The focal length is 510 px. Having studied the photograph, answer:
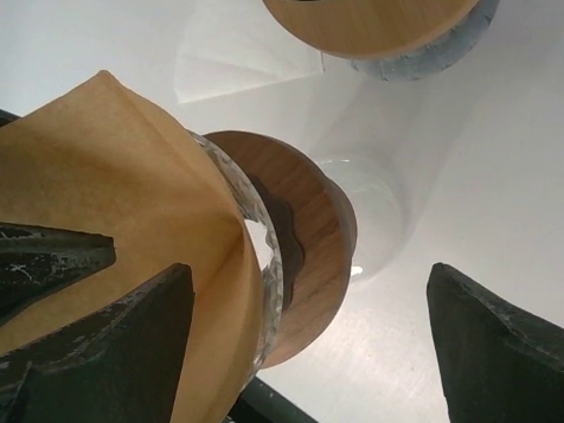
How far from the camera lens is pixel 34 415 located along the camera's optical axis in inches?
2.60

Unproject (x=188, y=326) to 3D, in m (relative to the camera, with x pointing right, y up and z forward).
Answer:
(-0.026, -0.032, 0.144)

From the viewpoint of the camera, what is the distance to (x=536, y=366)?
0.076 meters

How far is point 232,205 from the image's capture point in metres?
0.144

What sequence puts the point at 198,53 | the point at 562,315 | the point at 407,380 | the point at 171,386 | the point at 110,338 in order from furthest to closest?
the point at 198,53 → the point at 407,380 → the point at 562,315 → the point at 171,386 → the point at 110,338

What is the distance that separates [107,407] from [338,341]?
277 mm

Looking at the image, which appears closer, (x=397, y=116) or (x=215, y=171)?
(x=215, y=171)

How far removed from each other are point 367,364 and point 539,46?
0.742ft

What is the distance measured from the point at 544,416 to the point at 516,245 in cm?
24.8

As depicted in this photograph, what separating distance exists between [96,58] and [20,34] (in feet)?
0.293

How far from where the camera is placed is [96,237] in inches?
6.16

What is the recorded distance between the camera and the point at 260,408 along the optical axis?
0.381 m

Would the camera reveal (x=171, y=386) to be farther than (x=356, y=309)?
No

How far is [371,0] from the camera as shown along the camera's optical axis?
0.219m

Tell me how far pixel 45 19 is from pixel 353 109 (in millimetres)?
286

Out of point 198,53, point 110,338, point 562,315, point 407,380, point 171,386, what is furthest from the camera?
point 198,53

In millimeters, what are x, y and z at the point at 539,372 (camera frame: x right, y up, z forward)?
(39, -24, 74)

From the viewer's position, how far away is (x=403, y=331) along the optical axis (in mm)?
330

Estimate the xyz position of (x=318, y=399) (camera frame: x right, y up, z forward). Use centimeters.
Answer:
(2.6, -13.3, 35.9)

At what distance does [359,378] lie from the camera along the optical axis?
13.60 inches

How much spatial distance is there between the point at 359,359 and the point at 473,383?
9.78 inches

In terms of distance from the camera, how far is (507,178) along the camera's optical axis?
0.298 metres

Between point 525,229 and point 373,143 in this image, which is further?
point 373,143
